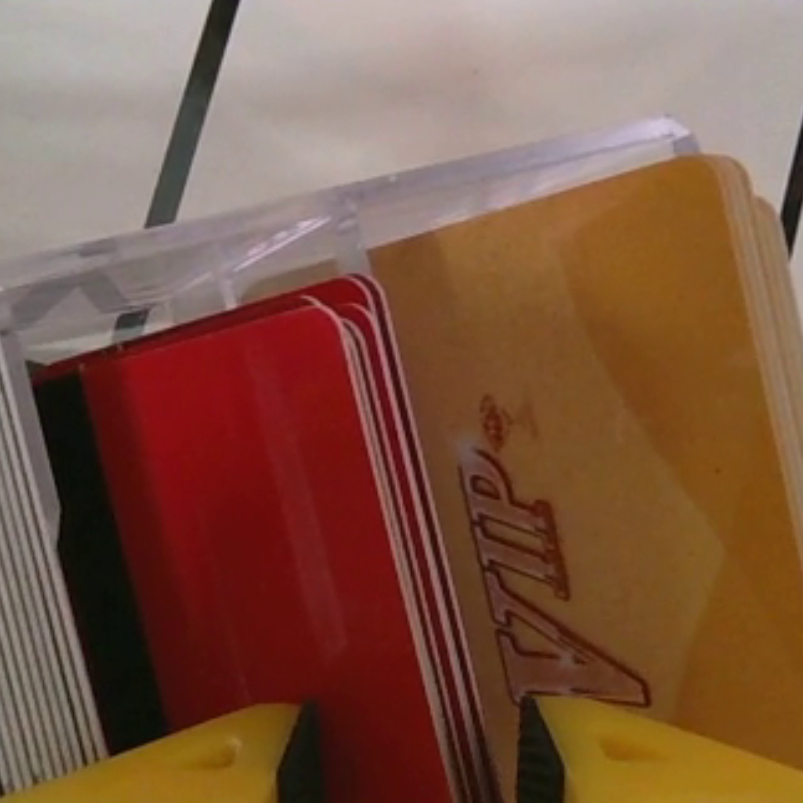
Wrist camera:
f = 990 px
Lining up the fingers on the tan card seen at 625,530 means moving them 1.9 cm to the right and 2.0 cm up.
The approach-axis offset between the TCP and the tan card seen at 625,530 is 0.7 cm.
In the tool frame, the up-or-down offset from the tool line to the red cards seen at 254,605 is 1.5 cm up.
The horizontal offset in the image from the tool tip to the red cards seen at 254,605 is 1.5 cm to the left.
